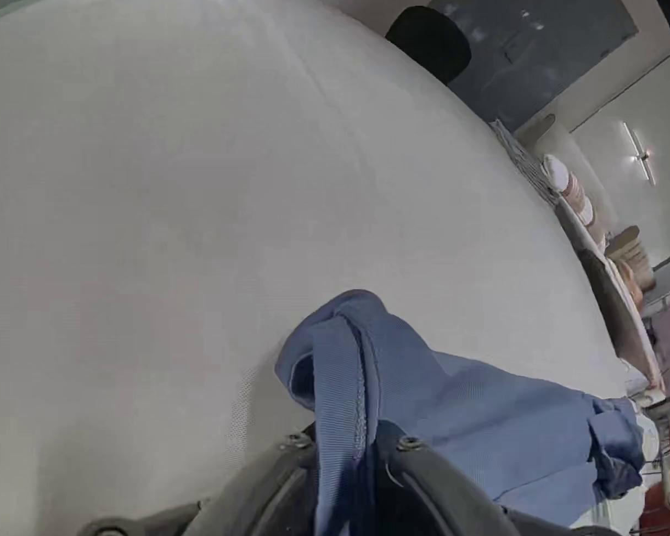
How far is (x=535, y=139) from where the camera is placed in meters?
2.388

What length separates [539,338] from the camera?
12.84 inches

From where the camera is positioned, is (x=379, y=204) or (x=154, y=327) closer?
(x=154, y=327)

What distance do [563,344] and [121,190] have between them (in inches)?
21.13

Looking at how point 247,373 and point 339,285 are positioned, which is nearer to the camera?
point 247,373

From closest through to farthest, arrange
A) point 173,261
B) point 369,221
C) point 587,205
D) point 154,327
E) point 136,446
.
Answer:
1. point 136,446
2. point 154,327
3. point 173,261
4. point 369,221
5. point 587,205

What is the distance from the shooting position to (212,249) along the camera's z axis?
6.17 inches

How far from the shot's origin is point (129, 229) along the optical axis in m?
0.136

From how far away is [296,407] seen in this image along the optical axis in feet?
0.432

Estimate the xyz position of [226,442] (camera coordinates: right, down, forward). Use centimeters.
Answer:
(-4.7, 7.2, 11.3)

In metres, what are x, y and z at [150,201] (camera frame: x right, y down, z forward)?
(-0.101, -0.038, 0.150)

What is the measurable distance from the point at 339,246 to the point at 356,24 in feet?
3.287

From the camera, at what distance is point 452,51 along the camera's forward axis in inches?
56.41

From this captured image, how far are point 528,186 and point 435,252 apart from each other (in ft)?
2.909

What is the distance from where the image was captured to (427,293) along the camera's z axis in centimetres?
23.7

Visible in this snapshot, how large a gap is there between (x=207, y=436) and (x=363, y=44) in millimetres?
836

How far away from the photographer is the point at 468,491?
5.8cm

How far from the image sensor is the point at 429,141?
0.452 m

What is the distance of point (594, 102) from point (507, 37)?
114.0 centimetres

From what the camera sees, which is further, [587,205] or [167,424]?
[587,205]

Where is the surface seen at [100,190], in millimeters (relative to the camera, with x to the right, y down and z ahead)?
(-126, -44, 136)

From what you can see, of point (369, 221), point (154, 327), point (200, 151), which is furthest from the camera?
point (369, 221)

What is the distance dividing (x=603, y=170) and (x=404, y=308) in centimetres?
395.8
